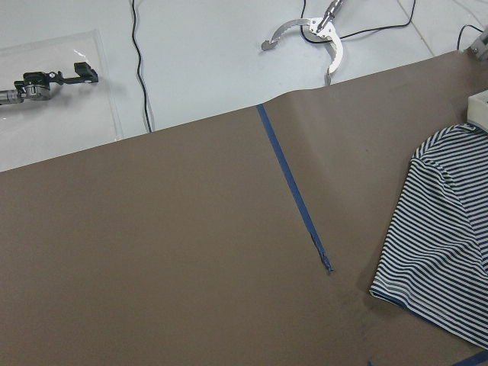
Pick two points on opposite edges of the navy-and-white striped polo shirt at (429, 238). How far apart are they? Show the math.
Physical span ≈ 24.8 cm
Endpoints: (429, 139), (429, 320)
Apparent span = 320 - 139 = 181 px
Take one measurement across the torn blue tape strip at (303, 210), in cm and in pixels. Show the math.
Physical span ≈ 25.0 cm
Endpoints: (258, 105), (329, 271)
Apparent span = sqrt((329 - 258)^2 + (271 - 105)^2) = 181 px
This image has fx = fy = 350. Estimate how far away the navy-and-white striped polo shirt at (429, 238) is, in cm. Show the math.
Distance from the camera = focal length * physical span / apparent span = 350 * 24.8 / 181 = 48.0 cm
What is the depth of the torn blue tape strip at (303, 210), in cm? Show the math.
Distance from the camera = focal length * physical span / apparent span = 350 * 25.0 / 181 = 48.3 cm
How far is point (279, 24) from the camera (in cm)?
70.8
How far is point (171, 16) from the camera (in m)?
0.70
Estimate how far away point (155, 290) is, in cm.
41.7
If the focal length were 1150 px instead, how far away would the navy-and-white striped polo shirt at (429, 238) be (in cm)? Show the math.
Distance from the camera = focal length * physical span / apparent span = 1150 * 24.8 / 181 = 157.6 cm
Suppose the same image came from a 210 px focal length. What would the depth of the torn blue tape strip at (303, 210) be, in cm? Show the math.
Distance from the camera = focal length * physical span / apparent span = 210 * 25.0 / 181 = 29.0 cm
